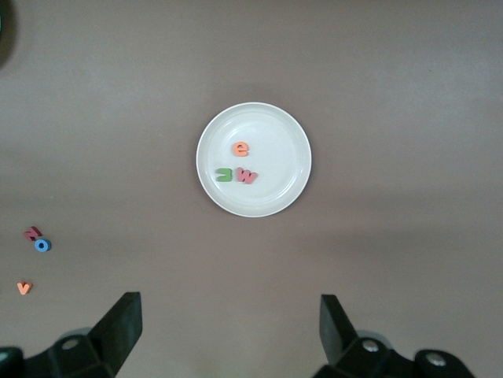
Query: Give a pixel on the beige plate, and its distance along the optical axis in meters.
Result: (275, 134), 0.534 metres
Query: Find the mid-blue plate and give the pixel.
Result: I don't see a mid-blue plate.
